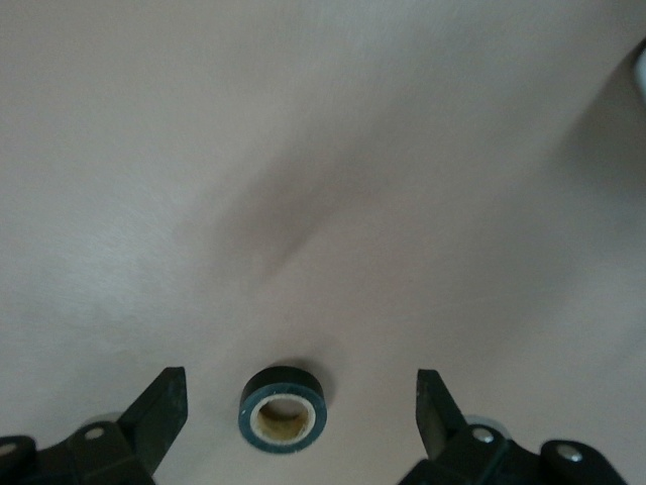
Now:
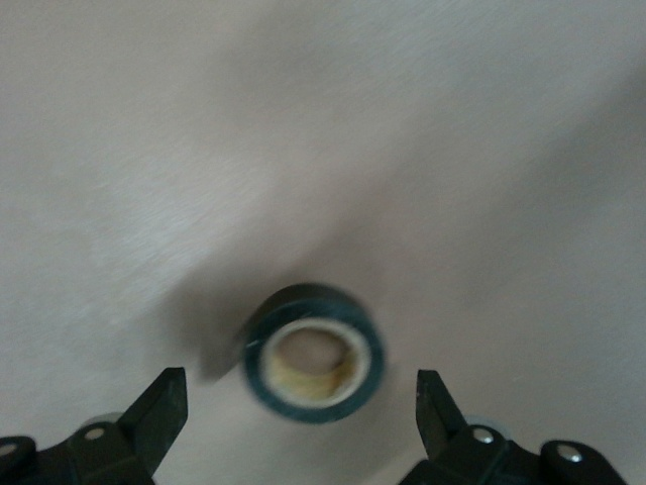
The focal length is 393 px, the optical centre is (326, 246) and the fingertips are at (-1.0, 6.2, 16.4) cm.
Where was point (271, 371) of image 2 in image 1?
[256, 425]
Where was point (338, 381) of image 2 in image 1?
[298, 426]
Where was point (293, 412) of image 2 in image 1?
[271, 449]
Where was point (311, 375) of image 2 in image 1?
[281, 422]
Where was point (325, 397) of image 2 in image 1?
[291, 438]
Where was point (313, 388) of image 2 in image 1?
[283, 432]
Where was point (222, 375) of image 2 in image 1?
[225, 427]
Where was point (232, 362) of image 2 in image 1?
[230, 418]
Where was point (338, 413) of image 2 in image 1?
[300, 447]
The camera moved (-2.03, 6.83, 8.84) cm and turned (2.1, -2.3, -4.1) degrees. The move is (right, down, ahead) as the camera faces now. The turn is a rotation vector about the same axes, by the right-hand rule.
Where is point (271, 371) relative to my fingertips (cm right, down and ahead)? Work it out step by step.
Same point in image 1: (256, 425)
Lens distortion: small
Without the rotation = (256, 425) rotated by (-2.1, 2.3, 4.1) degrees = (258, 436)
Parallax in y = 436 - 371 = 65 px
Pixels from centre = 436 - 246 = 190 px
Depth = (focal length × move down - pixels from centre × move ahead) / parallax = (393 × 6.83 - 190 × 8.84) / 65 = (2684.19 - 1679.6) / 65 = 1004.59 / 65 = 15.5 cm
Right of the camera = (x - centre x) × depth / focal length = (271 - 326) × 15.5 / 393 = -2.2 cm
Down from the camera = (y - centre y) × depth / focal length = (371 - 246) × 15.5 / 393 = 4.9 cm
From the fingertips = (right, down, depth) - fingertips = (-2.2, 4.9, 15.5) - (-1.0, 6.2, 16.4) = (-1.2, -1.3, -0.9) cm
If I closed now, would that point be between the fingertips? maybe
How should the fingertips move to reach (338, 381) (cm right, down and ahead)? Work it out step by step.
Same point in image 1: (298, 426)
Lens distortion: small
Without the rotation = (298, 426) rotated by (-2.1, 2.3, 4.1) degrees = (300, 441)
Parallax in y = 441 - 381 = 60 px
Pixels from centre = 441 - 246 = 195 px
Depth = (focal length × move down - pixels from centre × move ahead) / parallax = (393 × 6.83 - 195 × 8.84) / 60 = (2684.19 - 1723.8) / 60 = 960.39 / 60 = 16.0 cm
Right of the camera = (x - centre x) × depth / focal length = (338 - 326) × 16.0 / 393 = 0.5 cm
Down from the camera = (y - centre y) × depth / focal length = (381 - 246) × 16.0 / 393 = 5.5 cm
From the fingertips = (right, down, depth) - fingertips = (0.5, 5.5, 16.0) - (-1.0, 6.2, 16.4) = (1.5, -0.7, -0.4) cm
If I closed now, would that point be between the fingertips? yes
